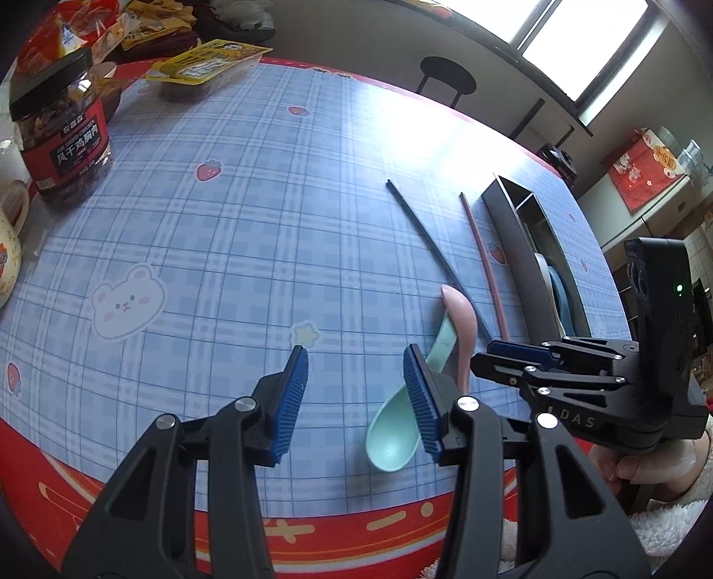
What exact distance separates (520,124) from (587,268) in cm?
125.6

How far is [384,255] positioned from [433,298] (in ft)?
0.183

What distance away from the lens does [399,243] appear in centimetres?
24.6

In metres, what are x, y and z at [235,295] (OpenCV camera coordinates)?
(-0.083, 0.006, 0.176)

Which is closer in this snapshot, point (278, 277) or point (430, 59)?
point (278, 277)

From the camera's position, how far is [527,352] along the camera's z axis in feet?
0.567

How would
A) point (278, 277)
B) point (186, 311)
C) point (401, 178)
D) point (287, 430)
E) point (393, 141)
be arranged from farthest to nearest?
point (393, 141)
point (401, 178)
point (278, 277)
point (186, 311)
point (287, 430)

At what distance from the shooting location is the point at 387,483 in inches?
5.87

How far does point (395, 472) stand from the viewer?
6.09 inches

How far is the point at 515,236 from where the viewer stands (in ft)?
0.922

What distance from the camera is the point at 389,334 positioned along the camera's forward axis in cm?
20.1

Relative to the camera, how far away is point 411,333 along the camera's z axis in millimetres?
208

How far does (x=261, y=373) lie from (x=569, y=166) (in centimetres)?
159.0

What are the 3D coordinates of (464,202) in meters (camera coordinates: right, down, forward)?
(0.135, -0.105, 0.315)

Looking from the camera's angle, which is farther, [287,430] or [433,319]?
[433,319]

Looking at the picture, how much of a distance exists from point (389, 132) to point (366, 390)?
32.9 centimetres

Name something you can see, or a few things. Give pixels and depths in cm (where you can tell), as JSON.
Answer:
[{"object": "stool", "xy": [447, 78], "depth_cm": 83.1}, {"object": "green spoon", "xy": [396, 427], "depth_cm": 16.0}, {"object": "red-labelled jar", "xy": [62, 129]}]

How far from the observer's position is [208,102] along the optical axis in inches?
10.27
